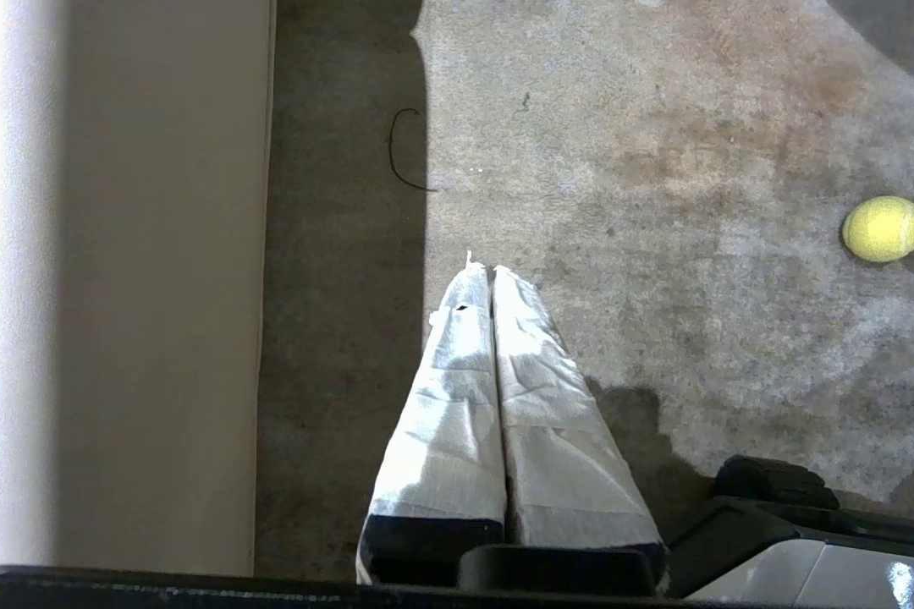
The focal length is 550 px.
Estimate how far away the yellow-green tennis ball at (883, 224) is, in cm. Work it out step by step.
Real size ≈ 6.5 cm
Opposite edges: (883, 196), (883, 261)
Apparent size = 261 - 196 = 65 px
Distance = focal length * real size / apparent size = 550 * 6.5 / 65 = 55.0 cm
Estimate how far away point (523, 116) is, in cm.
59.0
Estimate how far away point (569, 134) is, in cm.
59.0
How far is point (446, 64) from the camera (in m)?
0.590
